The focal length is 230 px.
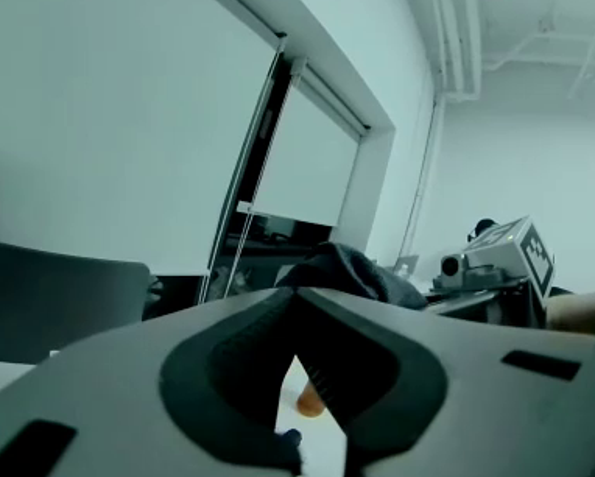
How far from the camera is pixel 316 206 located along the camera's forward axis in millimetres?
1202

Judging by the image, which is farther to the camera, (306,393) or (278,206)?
(278,206)

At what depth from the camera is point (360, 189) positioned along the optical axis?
1.35 meters

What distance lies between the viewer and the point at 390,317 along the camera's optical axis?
86mm

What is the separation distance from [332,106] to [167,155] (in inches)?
32.71

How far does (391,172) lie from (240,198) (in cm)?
95.6

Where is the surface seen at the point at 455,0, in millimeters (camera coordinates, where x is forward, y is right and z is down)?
(937, 1191, -1610)

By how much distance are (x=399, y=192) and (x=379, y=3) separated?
1.18 meters

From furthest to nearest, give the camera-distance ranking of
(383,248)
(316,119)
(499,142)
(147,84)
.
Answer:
(499,142) > (383,248) > (316,119) > (147,84)

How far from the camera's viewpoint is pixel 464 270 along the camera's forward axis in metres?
0.21

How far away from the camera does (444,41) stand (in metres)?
1.30

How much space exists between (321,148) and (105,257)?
96.2 centimetres

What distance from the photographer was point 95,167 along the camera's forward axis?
40.2 centimetres

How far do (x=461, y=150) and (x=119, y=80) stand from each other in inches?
112.72

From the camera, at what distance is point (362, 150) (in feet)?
4.41

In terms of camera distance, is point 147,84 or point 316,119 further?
point 316,119

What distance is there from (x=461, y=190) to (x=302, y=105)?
2133 millimetres

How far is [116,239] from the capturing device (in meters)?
0.49

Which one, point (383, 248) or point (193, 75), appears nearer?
point (193, 75)

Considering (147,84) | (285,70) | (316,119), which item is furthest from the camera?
(316,119)

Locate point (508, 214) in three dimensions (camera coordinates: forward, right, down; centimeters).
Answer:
(190.7, 209.5, -11.5)

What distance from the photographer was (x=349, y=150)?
128.3 cm

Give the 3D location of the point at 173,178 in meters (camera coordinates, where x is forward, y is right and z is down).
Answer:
(0.552, -0.323, -0.143)
